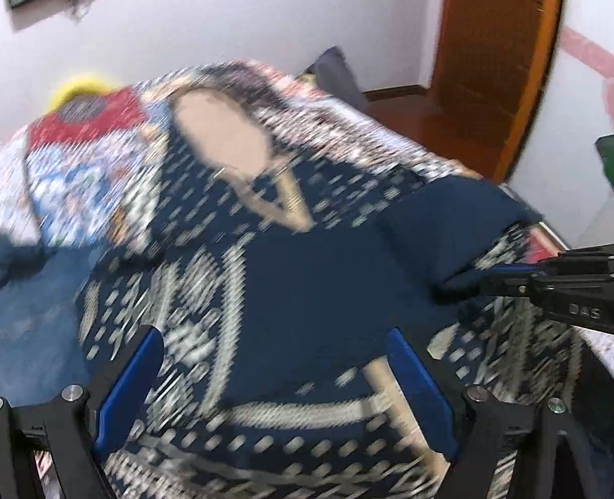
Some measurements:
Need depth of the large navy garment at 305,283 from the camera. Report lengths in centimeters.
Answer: I'd say 26.5 cm.
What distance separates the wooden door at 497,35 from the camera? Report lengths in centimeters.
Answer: I'd estimate 121.3 cm.
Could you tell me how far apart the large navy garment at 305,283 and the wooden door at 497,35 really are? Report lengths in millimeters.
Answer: My estimate is 1929 mm.
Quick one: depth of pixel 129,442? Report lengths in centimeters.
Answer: It's 17.2 cm away.
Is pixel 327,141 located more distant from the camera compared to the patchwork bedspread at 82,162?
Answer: yes
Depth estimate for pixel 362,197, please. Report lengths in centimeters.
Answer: Maybe 33.8 cm.
